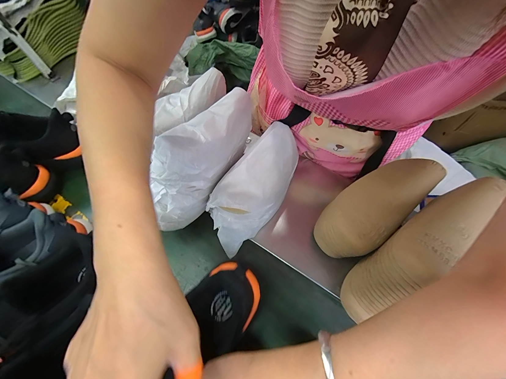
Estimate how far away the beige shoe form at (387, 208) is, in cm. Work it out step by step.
Edges: (329, 256), (426, 159)
Actual size ≈ 22.9 cm
Size in pixels = √((426 - 329)² + (256 - 159)²) = 137 px
Focal length ≈ 220 px
Distance = focal length · actual size / size in pixels = 220 · 22.9 / 137 = 36.8 cm
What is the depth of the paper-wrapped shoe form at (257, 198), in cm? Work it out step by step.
Edges: (295, 141), (217, 235)
Actual size ≈ 22.9 cm
Size in pixels = √((295 - 217)² + (235 - 141)²) = 122 px
Distance = focal length · actual size / size in pixels = 220 · 22.9 / 122 = 41.3 cm
